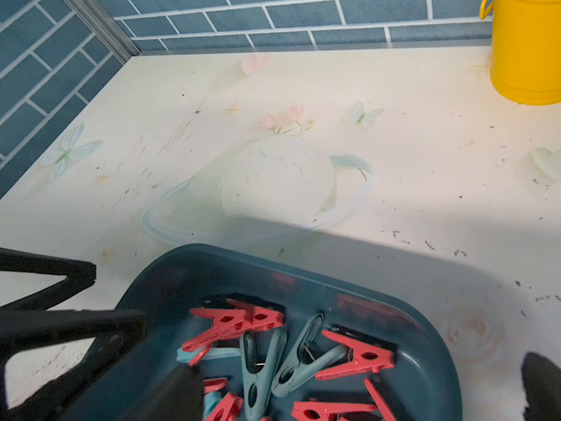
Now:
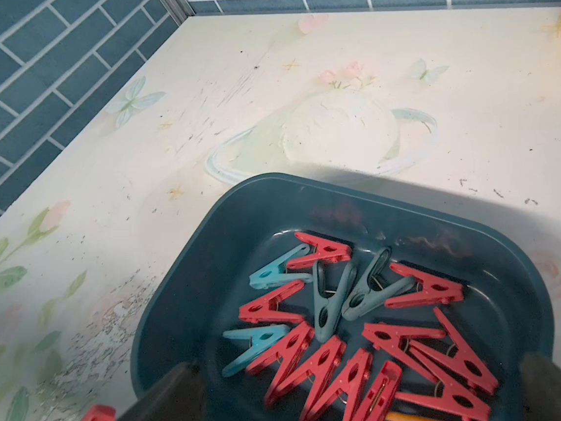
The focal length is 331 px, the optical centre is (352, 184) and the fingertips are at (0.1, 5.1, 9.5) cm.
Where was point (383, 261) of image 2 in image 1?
[315, 328]
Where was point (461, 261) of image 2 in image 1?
[389, 326]
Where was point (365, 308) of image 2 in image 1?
[295, 384]
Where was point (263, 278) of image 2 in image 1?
[191, 353]
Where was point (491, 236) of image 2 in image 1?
[407, 313]
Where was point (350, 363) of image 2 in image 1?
out of view
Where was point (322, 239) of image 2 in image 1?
[253, 306]
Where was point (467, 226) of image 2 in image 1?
[387, 303]
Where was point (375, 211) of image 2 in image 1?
[302, 281]
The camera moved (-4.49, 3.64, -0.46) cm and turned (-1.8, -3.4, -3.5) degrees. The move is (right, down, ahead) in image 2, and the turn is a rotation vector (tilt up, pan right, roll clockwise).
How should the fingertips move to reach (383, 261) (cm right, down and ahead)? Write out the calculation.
Same point in image 1: (315, 328)
Lens distortion: small
With the camera's turn undone = (315, 328) rotated by (1.8, 3.4, 3.5) degrees = (327, 313)
Disparity in x = 327 − 383 = -56 px
Pixels from centre = 327 − 352 = -25 px
Depth = (focal length × move right − pixels from centre × move ahead) ÷ disparity = (331 × (-4.49) − (-25) × (-0.46)) ÷ (-56) = (-1486.19 − 11.5) ÷ (-56) = -1497.69 ÷ (-56) = 26.7 cm
Right of the camera ≈ 2.5 cm
Down from the camera ≈ 5.8 cm
From the fingertips = (right, down, depth) − fingertips = (2.5, 5.8, 26.7) − (0.1, 5.1, 9.5) = (2.4, 0.7, 17.2) cm
Between the fingers? no
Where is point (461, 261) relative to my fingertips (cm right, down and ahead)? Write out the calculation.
Same point in image 1: (389, 326)
Lens distortion: small
With the camera's turn undone = (389, 326) rotated by (1.8, 3.4, 3.5) degrees = (400, 317)
Disparity in x = 400 − 461 = -61 px
Pixels from centre = 400 − 352 = 48 px
Depth = (focal length × move right − pixels from centre × move ahead) ÷ disparity = (331 × (-4.49) − 48 × (-0.46)) ÷ (-61) = (-1486.19 − (-22.08)) ÷ (-61) = -1464.11 ÷ (-61) = 24.0 cm
Right of the camera ≈ 7.9 cm
Down from the camera ≈ 5.2 cm
From the fingertips = (right, down, depth) − fingertips = (7.9, 5.2, 24.0) − (0.1, 5.1, 9.5) = (7.8, 0.1, 14.5) cm
Between the fingers? no
